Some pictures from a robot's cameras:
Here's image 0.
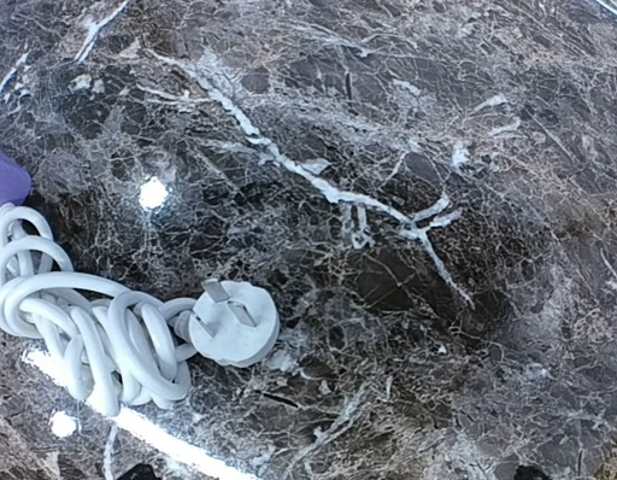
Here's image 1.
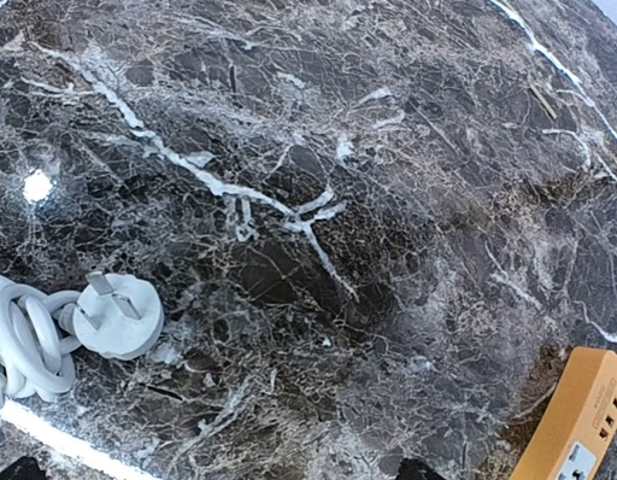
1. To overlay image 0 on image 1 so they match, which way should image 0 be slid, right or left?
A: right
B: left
B
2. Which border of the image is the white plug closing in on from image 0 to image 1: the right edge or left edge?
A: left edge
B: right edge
A
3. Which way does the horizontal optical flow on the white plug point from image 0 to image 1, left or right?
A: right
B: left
B
